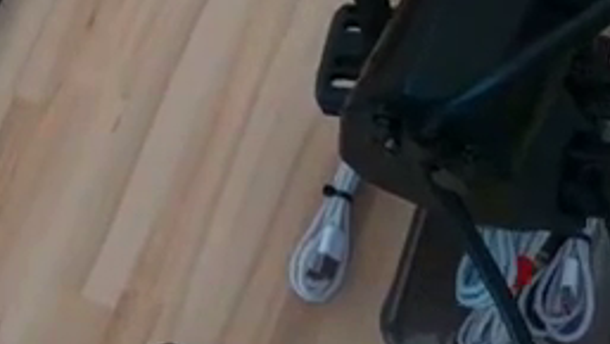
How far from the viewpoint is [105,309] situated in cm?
44.5

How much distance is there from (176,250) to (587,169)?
9.75 inches

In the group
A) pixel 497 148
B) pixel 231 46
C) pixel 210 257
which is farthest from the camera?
pixel 231 46

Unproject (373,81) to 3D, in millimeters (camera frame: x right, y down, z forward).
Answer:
(22, -28, 247)

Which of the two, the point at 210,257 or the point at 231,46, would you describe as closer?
the point at 210,257

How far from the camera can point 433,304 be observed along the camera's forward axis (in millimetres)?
438

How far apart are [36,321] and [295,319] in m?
0.153

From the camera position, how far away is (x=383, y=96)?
0.243m

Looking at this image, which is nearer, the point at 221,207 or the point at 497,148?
the point at 497,148

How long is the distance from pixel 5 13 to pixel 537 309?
0.388 metres

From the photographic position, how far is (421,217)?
45.8cm

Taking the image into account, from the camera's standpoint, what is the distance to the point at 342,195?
0.449 metres

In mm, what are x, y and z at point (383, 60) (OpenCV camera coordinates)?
(24, -34, 247)

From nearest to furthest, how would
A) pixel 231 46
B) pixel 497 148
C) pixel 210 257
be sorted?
pixel 497 148, pixel 210 257, pixel 231 46

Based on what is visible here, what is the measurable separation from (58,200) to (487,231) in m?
0.259

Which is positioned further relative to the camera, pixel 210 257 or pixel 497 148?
pixel 210 257

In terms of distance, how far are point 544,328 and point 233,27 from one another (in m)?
0.269

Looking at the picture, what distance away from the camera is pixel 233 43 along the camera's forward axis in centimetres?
50.7

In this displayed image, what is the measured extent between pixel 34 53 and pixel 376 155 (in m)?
0.321

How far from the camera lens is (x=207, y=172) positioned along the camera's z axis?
0.475 metres

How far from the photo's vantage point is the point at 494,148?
9.52 inches

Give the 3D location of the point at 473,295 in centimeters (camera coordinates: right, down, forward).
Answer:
(9.6, 7.1, 43.6)

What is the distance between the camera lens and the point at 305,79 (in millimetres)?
496
